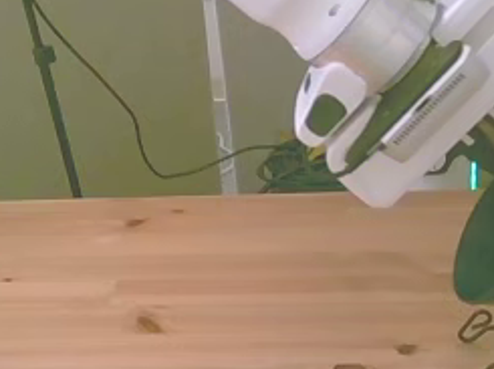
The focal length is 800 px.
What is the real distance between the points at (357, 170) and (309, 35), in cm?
11.7
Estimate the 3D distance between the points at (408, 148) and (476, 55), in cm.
8.2
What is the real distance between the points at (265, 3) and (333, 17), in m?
0.044
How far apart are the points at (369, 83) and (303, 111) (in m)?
0.055
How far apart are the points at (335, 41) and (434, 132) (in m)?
0.108
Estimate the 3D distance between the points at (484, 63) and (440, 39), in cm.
3.6
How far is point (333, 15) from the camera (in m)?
0.498
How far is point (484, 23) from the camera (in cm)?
52.8
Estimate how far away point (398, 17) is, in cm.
50.6
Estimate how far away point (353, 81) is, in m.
0.526
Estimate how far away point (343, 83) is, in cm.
52.9
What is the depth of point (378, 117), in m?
0.568
